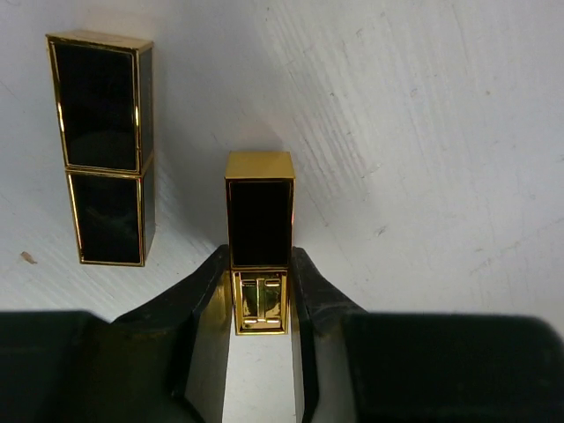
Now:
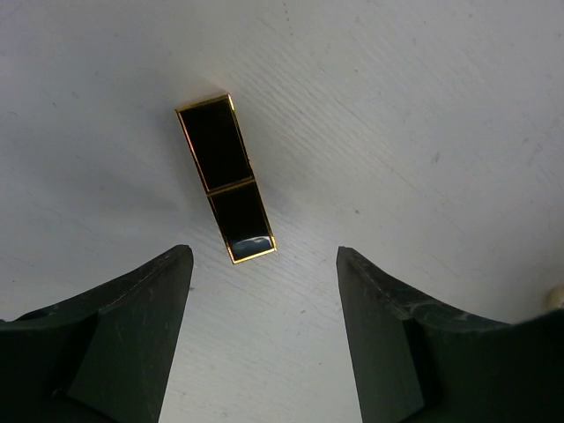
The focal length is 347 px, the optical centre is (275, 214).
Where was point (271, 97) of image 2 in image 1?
[214, 80]
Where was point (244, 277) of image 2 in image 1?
[109, 273]
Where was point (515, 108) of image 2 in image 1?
[484, 214]
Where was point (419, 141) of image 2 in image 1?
[370, 206]
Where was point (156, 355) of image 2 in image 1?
on the gripper
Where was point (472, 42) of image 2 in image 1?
[475, 125]
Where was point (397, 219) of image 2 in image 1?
hidden
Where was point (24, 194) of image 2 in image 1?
out of view
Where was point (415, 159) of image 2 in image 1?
[357, 224]
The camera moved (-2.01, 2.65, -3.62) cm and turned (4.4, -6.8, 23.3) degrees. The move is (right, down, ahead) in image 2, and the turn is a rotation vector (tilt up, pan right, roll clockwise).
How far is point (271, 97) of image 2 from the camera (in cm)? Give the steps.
Same point in image 1: (214, 80)
Lens distortion: small
Without the rotation = (214, 80) rotated by (-4.4, 6.8, -23.3) degrees = (215, 137)
Parallax in x = 215 - 271 = -56 px
Pixels from centre = 215 - 275 = -60 px
Depth = (focal length · move right - pixels from centre · move ahead) / parallax = (347 · (-2.01) - (-60) · (-3.62)) / (-56) = (-697.47 - 217.2) / (-56) = -914.67 / (-56) = 16.3 cm
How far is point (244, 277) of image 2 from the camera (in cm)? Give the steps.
Same point in image 1: (109, 273)
Lens distortion: small
Without the rotation = (109, 273) rotated by (-4.4, 6.8, -23.3) degrees = (194, 349)
Parallax in y = 349 - 277 = 72 px
Pixels from centre = 349 - 214 = 135 px
Depth = (focal length · move down - pixels from centre · move ahead) / parallax = (347 · 2.65 - 135 · (-3.62)) / 72 = (919.55 - (-488.7)) / 72 = 1408.25 / 72 = 19.6 cm
